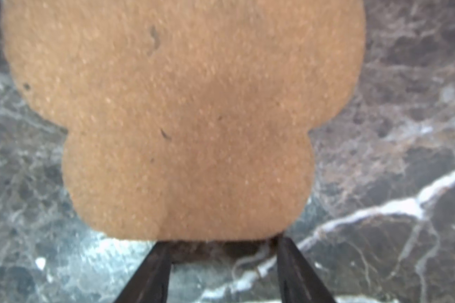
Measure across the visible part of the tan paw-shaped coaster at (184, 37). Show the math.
Real span ~ 12.3 cm
Edge pixels: (12, 73), (358, 73)
Apparent span = 358 - 12 = 346 px
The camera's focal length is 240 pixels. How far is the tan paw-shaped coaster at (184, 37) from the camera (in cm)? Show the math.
Distance = focal length * real span / apparent span = 240 * 12.3 / 346 = 8.5 cm
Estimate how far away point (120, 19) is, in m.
0.077
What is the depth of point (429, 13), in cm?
8.5
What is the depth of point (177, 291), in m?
0.101
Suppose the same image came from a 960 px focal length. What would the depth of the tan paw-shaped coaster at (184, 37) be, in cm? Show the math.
Distance = focal length * real span / apparent span = 960 * 12.3 / 346 = 34.1 cm
